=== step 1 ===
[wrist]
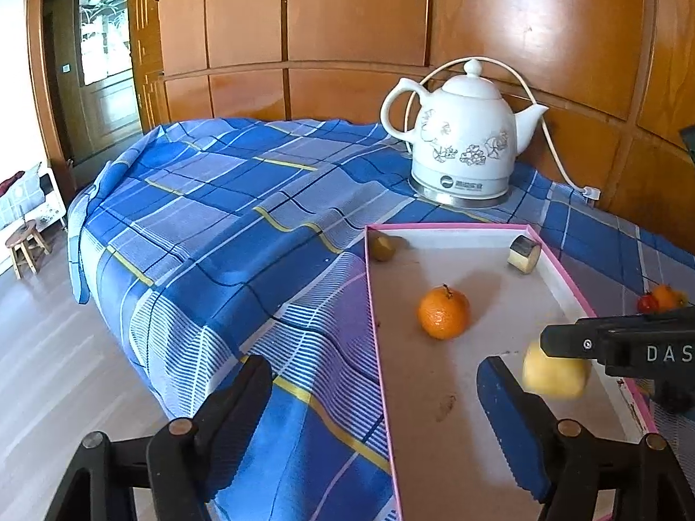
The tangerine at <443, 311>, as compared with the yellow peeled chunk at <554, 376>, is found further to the left in the image.
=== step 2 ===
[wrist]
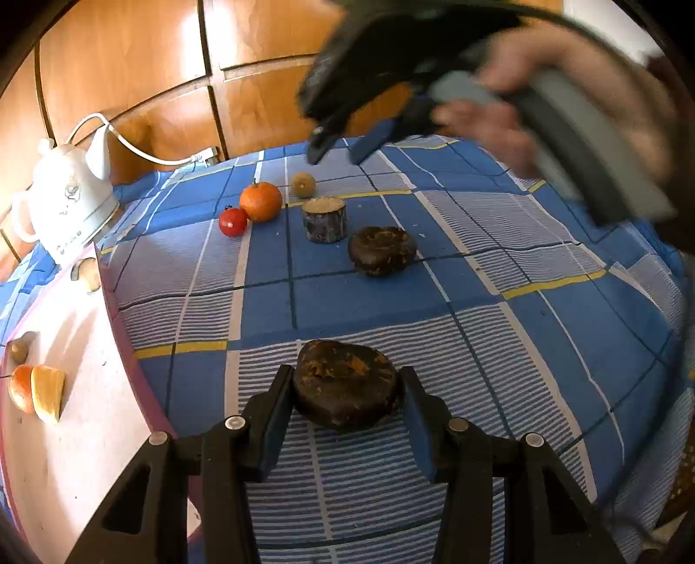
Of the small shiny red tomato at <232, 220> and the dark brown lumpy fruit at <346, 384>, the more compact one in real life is the small shiny red tomato.
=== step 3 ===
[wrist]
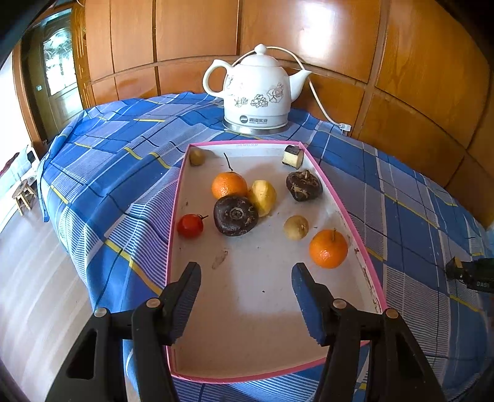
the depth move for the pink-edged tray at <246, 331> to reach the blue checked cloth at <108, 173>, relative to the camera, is farther
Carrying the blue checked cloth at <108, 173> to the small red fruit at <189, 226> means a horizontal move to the right in the frame.
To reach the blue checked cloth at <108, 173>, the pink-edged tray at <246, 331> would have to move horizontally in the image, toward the left.
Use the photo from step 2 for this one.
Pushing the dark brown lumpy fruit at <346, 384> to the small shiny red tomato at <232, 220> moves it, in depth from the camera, farther
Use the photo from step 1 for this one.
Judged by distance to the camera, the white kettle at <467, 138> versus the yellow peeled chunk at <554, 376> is farther.
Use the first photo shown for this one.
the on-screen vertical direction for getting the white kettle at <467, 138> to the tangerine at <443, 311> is down
